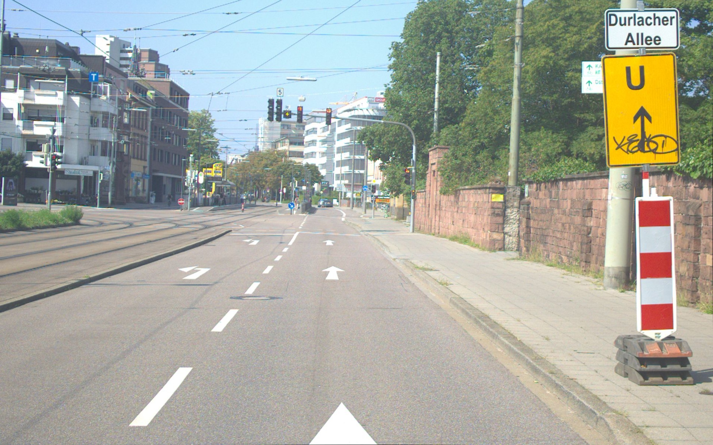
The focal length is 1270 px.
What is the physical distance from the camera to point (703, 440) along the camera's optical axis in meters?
7.73

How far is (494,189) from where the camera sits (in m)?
38.8

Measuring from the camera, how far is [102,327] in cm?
1493

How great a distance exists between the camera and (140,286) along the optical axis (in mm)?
22211

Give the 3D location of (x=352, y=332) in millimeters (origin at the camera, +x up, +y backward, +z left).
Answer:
(-1311, -14646, 20)

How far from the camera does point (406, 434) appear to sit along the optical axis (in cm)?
819

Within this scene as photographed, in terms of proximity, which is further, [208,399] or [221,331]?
[221,331]

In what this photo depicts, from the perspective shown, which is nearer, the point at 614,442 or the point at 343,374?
the point at 614,442

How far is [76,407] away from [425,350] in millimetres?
4555

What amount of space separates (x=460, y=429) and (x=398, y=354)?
13.3 feet

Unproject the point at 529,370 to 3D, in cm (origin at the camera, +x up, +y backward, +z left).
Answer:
(-135, -1136, -157)

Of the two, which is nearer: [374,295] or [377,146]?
[374,295]

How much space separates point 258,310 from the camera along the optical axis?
56.8ft

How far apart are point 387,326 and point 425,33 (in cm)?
5927

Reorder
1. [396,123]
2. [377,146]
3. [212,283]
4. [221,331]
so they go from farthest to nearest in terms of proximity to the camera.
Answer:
[377,146], [396,123], [212,283], [221,331]

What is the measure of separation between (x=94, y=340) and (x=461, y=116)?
61.1 m

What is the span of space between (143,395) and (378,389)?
6.11 feet

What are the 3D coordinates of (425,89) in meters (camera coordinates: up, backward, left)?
(7.36, -73.27, -4.11)

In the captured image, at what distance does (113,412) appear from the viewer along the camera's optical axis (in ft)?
29.3

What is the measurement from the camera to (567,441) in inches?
317

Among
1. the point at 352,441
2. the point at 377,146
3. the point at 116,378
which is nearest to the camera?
the point at 352,441

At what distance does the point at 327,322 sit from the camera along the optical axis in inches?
618

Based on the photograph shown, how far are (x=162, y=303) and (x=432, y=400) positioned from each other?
9.56 meters
